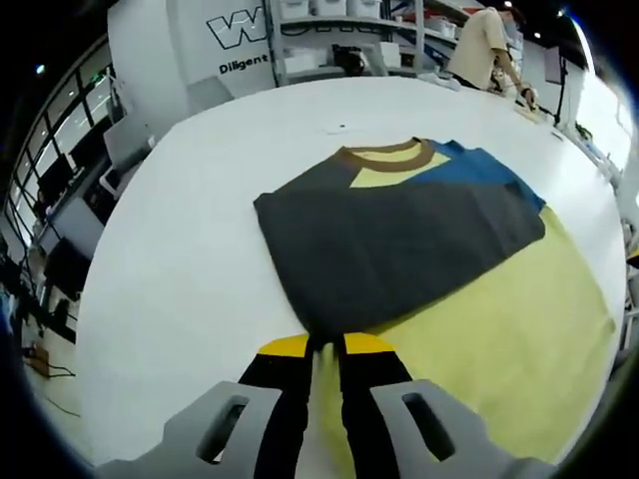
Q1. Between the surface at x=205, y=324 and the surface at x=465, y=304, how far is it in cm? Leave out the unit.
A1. 19.1

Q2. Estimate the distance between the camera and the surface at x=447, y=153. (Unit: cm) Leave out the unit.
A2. 24.2

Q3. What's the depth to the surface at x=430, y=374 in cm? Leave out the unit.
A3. 9.7

